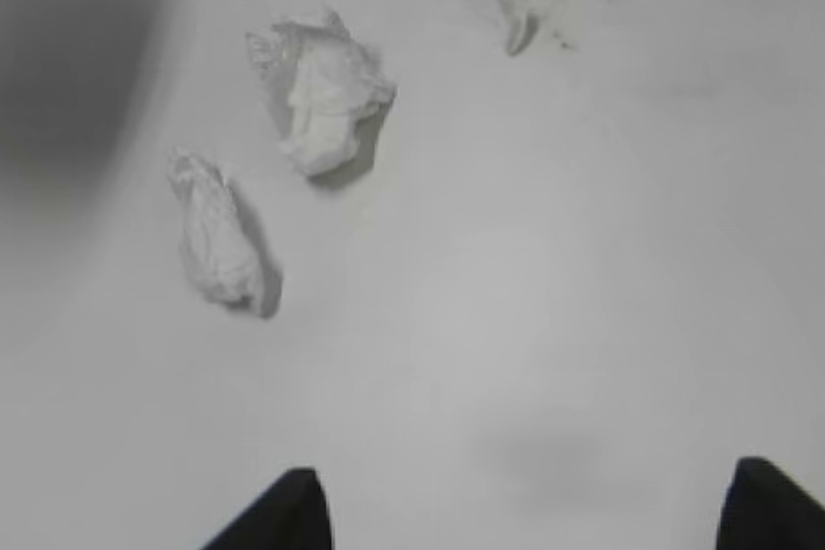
Q1. From the tips of the fingers, how far forward along the approach axis is the white tissue-paper wad at pixel x=321, y=80? Use centimetres. No need to be exact. Digits only.
A1. 25

Q2. What lateral offset do the fingertips have to make up to be aligned with the white tissue-paper wad at pixel x=321, y=80? Use centimetres. No need to be exact. Digits only. Use signs: + is left.
A2. 7

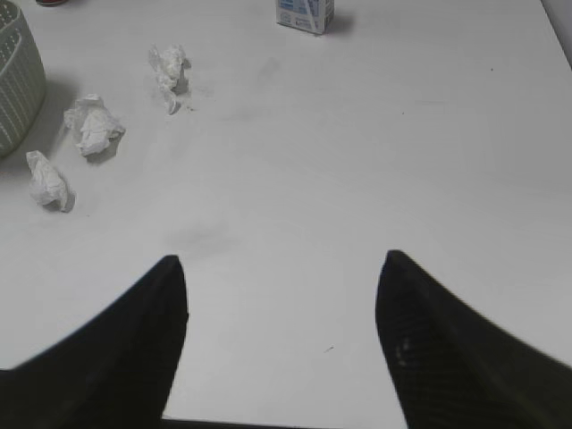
Q3. From the tips of the fingers, how far forward along the approach axis is the basket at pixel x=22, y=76? Use centimetres. No need to be exact. Digits only.
A3. 35

Q4. What lateral offset do the fingertips have to make up to be aligned with the white tissue-paper wad at pixel x=94, y=125? Use centimetres. No need to be exact. Digits only. Positive means left.
A4. 18

